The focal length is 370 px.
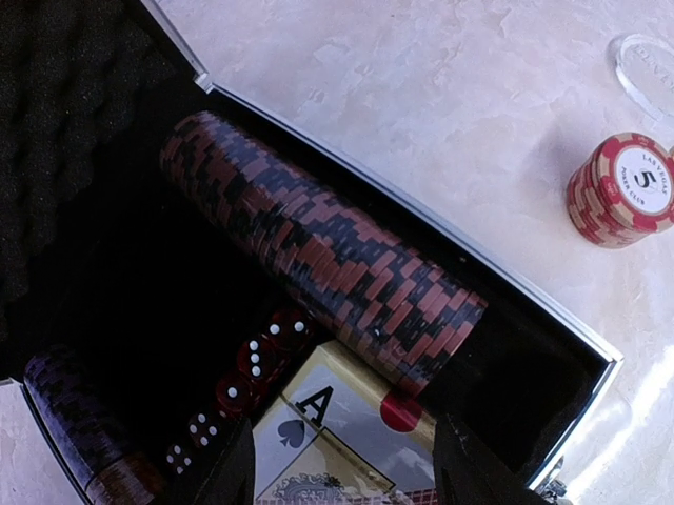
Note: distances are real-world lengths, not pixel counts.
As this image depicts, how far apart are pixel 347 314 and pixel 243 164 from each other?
6.5 cm

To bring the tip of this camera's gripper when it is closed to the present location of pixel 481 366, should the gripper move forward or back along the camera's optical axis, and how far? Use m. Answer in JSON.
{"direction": "forward", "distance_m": 0.022}

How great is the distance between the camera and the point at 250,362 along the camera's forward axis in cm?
13.3

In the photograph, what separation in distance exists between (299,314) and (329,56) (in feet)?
0.465

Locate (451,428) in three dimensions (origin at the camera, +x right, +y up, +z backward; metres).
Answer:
(0.028, -0.044, -0.083)

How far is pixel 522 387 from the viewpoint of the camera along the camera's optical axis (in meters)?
0.105

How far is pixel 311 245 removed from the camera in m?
0.114

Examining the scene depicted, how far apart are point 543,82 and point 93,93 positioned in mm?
207

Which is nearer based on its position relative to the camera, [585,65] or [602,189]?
[602,189]

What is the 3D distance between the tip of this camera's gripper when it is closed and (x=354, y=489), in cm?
2.9

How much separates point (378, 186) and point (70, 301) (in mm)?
153

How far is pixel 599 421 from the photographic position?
11.4 cm

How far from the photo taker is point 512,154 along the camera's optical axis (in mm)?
150

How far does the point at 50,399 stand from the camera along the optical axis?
0.424 ft

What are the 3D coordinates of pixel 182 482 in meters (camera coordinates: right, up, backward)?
(-0.032, -0.047, -0.061)

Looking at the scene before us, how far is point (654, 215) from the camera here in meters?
0.098

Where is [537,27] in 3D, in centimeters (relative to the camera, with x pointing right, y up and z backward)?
(11.2, 12.7, -16.2)

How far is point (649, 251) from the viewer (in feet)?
0.406

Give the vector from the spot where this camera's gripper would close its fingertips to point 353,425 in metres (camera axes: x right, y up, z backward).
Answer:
(0.003, -0.004, -0.015)

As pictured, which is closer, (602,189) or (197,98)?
(602,189)

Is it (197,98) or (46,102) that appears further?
(197,98)

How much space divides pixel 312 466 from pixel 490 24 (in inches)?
8.95

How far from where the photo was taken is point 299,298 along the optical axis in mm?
120

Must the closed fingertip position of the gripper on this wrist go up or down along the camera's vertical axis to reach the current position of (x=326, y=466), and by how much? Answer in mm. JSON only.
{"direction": "down", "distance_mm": 20}

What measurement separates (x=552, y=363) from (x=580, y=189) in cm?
6.9
